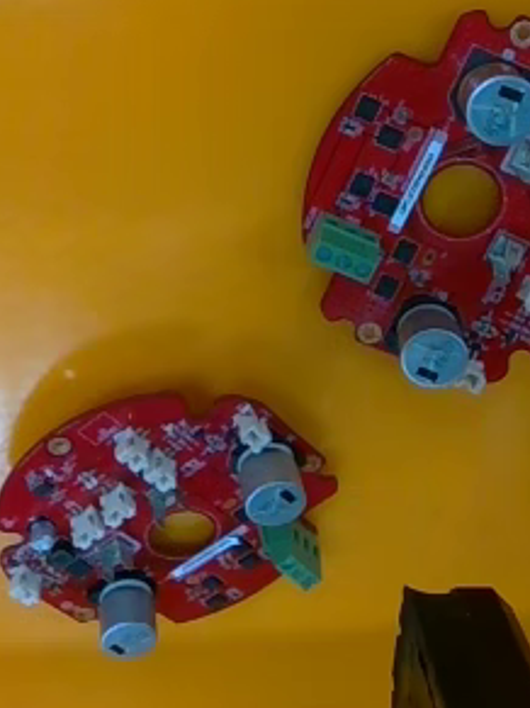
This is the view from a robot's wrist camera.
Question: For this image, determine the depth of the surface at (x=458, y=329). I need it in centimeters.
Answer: 24.1 cm

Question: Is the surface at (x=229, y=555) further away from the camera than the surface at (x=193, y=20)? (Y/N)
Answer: Y

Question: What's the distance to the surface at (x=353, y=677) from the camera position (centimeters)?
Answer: 33.2 cm

